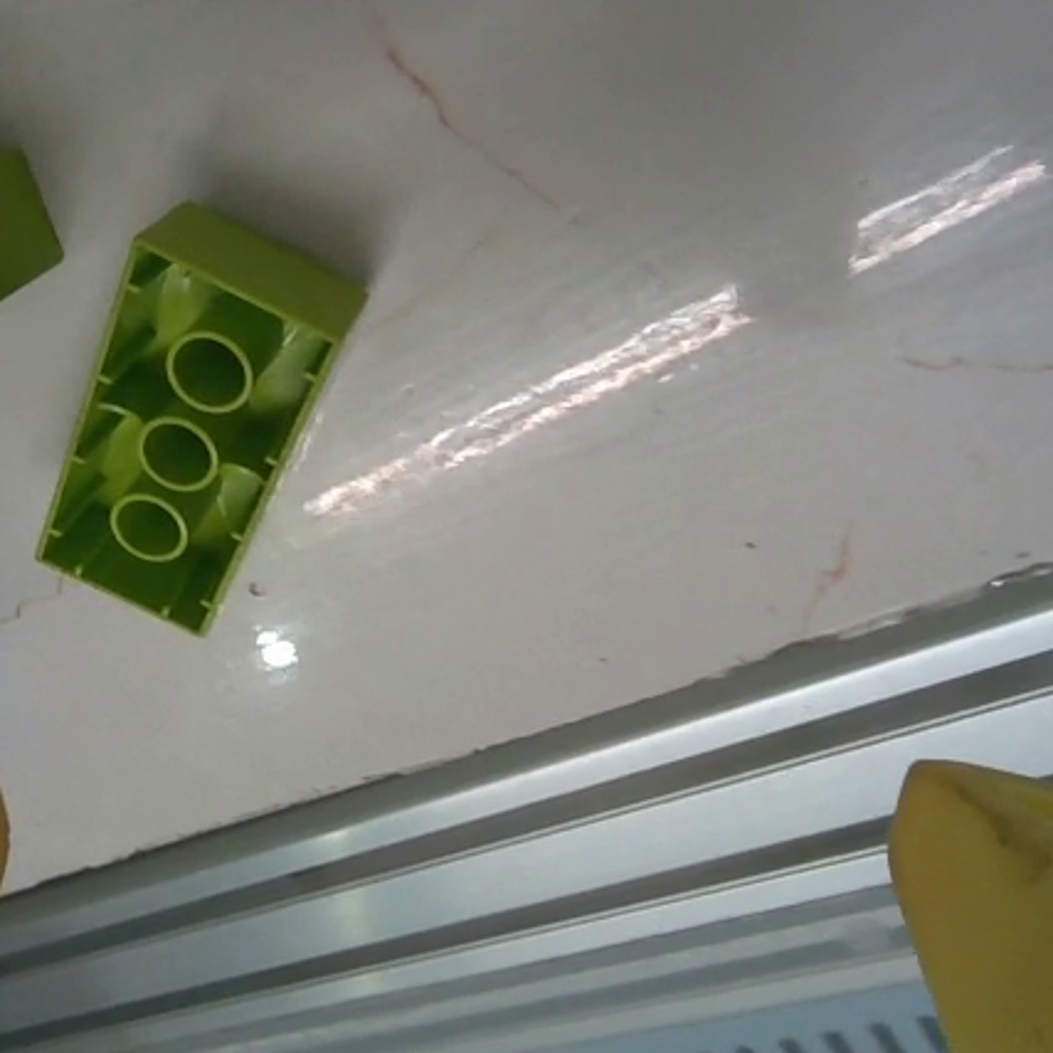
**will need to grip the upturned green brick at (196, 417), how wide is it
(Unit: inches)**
1.2

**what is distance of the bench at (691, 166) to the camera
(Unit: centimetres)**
13.8

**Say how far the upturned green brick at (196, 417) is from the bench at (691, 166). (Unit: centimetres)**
8.2

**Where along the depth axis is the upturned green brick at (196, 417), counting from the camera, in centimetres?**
14.9

